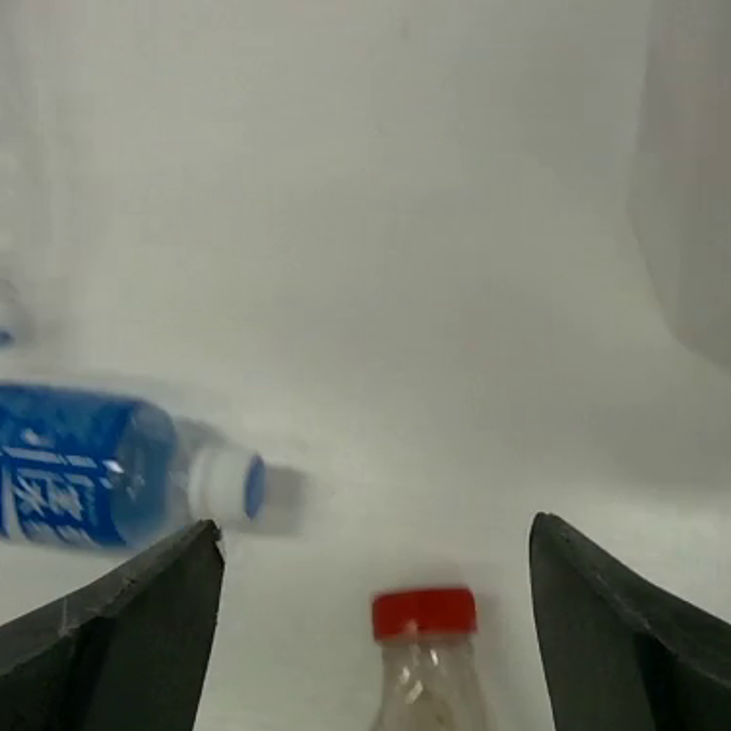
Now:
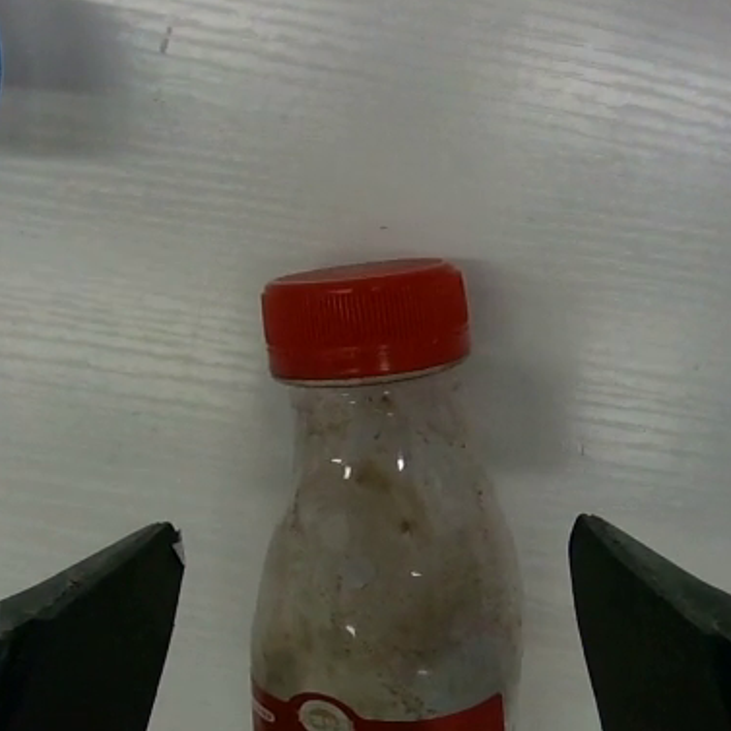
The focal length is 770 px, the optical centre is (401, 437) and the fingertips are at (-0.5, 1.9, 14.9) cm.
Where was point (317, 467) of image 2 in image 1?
[394, 688]
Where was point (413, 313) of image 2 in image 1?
[445, 603]
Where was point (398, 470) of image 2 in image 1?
[436, 688]
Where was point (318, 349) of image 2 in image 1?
[396, 622]
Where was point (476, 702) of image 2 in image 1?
out of view
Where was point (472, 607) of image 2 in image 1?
out of view
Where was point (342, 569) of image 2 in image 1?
out of view
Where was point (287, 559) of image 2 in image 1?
out of view
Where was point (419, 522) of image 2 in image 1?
[448, 718]
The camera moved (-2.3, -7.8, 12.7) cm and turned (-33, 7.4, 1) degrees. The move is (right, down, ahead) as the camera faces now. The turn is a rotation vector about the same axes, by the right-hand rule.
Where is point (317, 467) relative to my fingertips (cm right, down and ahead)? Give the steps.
Match in image 1: (394, 688)
Lens distortion: small
Without the rotation = (394, 688) rotated by (33, -7.4, -1) degrees = (292, 232)
Disparity in y = 232 − 467 = -235 px
Pixels from centre = 232 − 437 = -205 px
Depth = (focal length × move down − pixels from centre × move ahead) / disparity = (770 × (-7.8) − (-205) × 12.7) / (-235) = (-6006 − (-2603.5)) / (-235) = -3402.5 / (-235) = 14.5 cm
Right of the camera = (x − centre x) × depth / focal length = (317 − 401) × 14.5 / 770 = -1.6 cm
Down from the camera = (y − centre y) × depth / focal length = (467 − 437) × 14.5 / 770 = 0.6 cm
From the fingertips = (right, down, depth) − fingertips = (-1.6, 0.6, 14.5) − (-0.5, 1.9, 14.9) = (-1.1, -1.3, -0.4) cm
If I closed now, would that point be between the fingertips? maybe
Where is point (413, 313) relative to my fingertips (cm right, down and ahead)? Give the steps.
Match in image 1: (445, 603)
Lens distortion: small
Without the rotation = (445, 603) rotated by (33, -7.4, -1) degrees = (341, 143)
Disparity in y = 143 − 313 = -170 px
Pixels from centre = 143 − 437 = -294 px
Depth = (focal length × move down − pixels from centre × move ahead) / disparity = (770 × (-7.8) − (-294) × 12.7) / (-170) = (-6006 − (-3733.8)) / (-170) = -2272.2 / (-170) = 13.4 cm
Right of the camera = (x − centre x) × depth / focal length = (413 − 401) × 13.4 / 770 = 0.2 cm
Down from the camera = (y − centre y) × depth / focal length = (313 − 437) × 13.4 / 770 = -2.2 cm
From the fingertips = (right, down, depth) − fingertips = (0.2, -2.2, 13.4) − (-0.5, 1.9, 14.9) = (0.7, -4.1, -1.5) cm
If I closed now, would that point be between the fingertips? no
